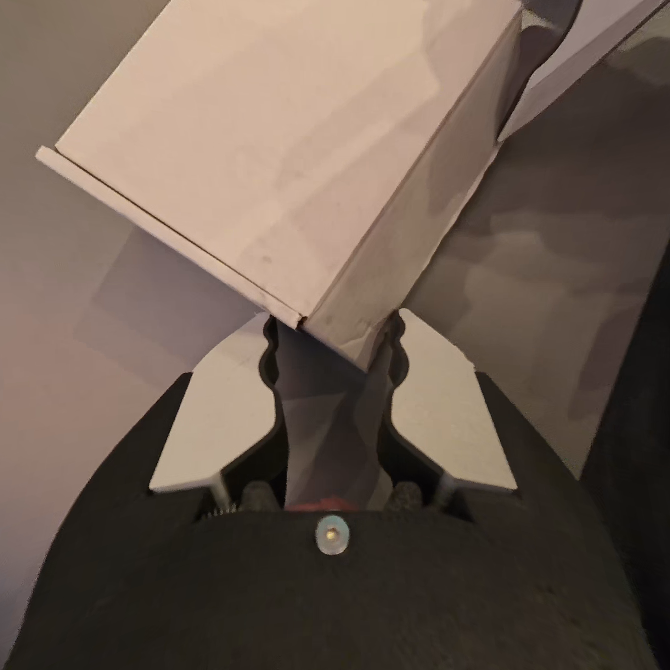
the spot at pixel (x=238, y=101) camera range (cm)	10
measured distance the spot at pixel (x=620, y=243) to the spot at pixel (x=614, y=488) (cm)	14
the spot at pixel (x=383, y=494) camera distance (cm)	15
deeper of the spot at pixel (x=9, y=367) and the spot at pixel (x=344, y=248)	spot at pixel (x=9, y=367)
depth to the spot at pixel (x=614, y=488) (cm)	15
